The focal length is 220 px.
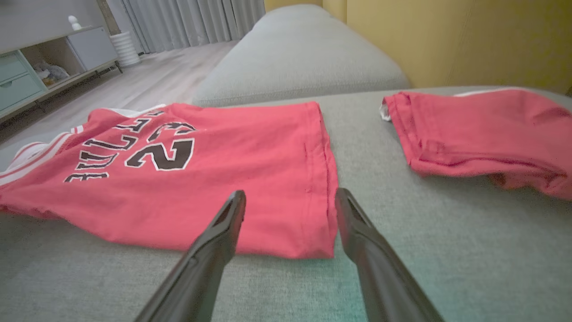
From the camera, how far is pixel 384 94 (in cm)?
33.7

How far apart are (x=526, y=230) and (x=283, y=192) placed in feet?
0.556

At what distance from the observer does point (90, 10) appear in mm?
2413

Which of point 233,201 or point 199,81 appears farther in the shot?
point 199,81

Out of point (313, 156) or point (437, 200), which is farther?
point (313, 156)

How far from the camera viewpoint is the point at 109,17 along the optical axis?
244.2 centimetres

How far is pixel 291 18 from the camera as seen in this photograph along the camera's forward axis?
134.6 centimetres

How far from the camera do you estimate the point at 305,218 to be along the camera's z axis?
0.156 metres

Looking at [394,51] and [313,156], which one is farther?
[394,51]

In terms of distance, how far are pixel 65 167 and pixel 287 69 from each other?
472 mm

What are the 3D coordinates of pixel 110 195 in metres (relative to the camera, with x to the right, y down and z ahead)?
(-0.153, 0.014, 0.188)

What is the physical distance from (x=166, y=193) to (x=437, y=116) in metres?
0.247

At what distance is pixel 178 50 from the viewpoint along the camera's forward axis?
3122 millimetres

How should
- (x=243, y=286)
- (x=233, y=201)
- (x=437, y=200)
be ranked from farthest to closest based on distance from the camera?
(x=437, y=200) → (x=243, y=286) → (x=233, y=201)

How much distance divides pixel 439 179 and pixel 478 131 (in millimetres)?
44

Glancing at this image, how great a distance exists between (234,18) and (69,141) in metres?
3.559

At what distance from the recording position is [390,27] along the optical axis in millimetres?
651

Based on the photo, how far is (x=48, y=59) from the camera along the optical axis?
1.936 meters

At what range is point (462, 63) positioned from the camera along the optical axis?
42.0 centimetres

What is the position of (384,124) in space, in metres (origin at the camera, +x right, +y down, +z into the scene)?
(0.111, -0.061, 0.250)

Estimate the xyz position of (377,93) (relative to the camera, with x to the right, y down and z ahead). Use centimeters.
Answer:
(14.2, -13.3, 34.1)

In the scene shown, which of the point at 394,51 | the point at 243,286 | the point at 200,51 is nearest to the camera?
the point at 243,286

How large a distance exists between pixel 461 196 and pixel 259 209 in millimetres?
155
